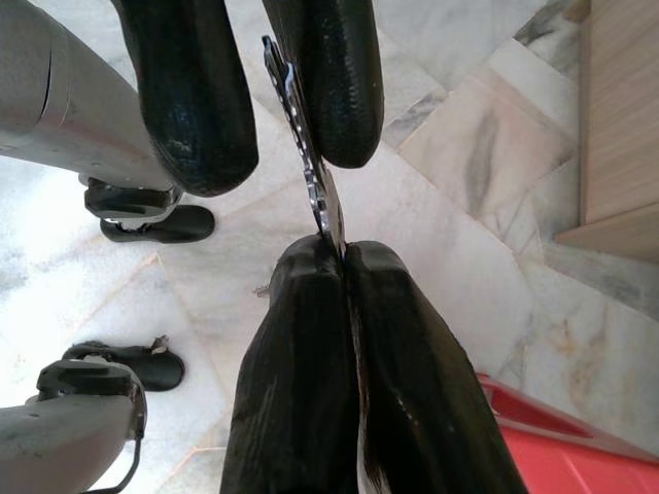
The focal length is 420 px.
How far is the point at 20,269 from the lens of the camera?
2.238ft

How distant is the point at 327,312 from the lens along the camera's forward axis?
0.214 ft

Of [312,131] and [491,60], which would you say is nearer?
[312,131]

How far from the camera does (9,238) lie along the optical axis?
68.9cm

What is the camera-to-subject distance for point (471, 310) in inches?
32.45

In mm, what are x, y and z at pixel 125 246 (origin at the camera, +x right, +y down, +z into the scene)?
(-352, 7, 716)

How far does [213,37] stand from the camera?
66 mm

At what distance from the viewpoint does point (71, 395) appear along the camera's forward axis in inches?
14.29

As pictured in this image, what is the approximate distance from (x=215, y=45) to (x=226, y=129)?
0.043 feet

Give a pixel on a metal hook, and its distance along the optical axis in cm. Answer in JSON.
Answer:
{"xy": [309, 166], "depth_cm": 8.0}

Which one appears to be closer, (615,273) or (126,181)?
(126,181)

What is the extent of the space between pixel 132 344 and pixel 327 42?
726 mm

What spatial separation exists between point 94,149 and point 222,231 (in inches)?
18.45

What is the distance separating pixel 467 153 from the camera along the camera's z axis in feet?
2.910

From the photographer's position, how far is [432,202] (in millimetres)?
853

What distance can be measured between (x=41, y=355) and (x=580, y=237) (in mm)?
991

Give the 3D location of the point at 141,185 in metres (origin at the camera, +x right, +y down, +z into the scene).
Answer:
(-0.176, -0.053, 0.391)

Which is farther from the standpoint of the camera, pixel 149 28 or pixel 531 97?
pixel 531 97
